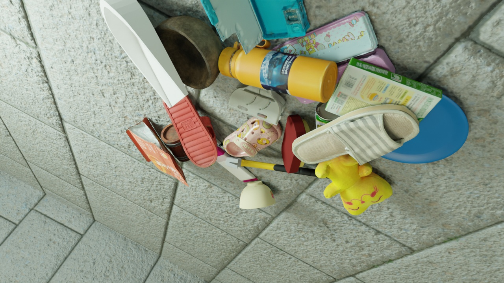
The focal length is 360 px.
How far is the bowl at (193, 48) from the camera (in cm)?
77.7
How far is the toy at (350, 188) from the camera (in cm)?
90.0
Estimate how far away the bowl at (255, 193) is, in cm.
116.5
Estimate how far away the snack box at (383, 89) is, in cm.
67.8
